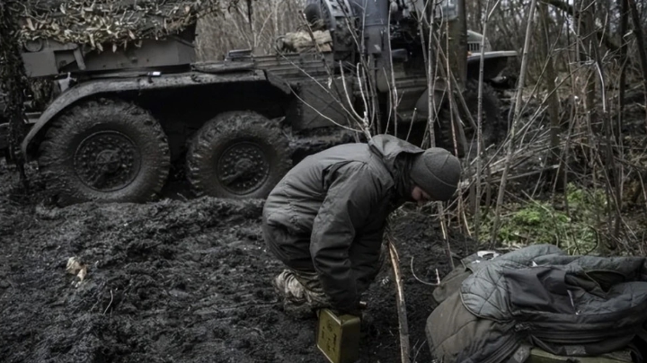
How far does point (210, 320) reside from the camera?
4496 millimetres

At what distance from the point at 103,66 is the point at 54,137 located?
104cm

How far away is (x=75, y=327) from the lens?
4094 mm

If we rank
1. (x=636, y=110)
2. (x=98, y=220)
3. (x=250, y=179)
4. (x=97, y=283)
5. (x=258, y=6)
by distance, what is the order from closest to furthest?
(x=97, y=283)
(x=98, y=220)
(x=250, y=179)
(x=636, y=110)
(x=258, y=6)

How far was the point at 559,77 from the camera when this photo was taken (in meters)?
8.75

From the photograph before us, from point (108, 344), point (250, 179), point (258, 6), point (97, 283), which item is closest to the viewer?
point (108, 344)

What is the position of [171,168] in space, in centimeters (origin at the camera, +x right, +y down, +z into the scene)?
(-182, -16, 824)

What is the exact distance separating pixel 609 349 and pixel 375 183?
1.38 metres

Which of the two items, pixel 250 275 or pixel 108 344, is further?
pixel 250 275

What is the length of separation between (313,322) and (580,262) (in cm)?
176

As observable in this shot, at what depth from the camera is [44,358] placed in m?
3.79

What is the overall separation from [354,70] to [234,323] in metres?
4.61

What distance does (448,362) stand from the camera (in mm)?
3312

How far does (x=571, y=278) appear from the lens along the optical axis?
328 centimetres

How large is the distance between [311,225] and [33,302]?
2.15 metres

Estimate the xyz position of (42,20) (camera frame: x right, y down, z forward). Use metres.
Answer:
(-2.92, -1.68, 7.18)

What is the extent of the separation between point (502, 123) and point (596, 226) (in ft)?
18.5

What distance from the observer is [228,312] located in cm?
461

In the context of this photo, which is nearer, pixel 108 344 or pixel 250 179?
pixel 108 344

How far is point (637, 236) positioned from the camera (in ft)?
16.2

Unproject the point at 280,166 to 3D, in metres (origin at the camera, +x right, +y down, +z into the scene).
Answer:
(-0.49, -0.17, 7.96)

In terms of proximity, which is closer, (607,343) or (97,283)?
(607,343)

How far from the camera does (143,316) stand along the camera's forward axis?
4.54 metres
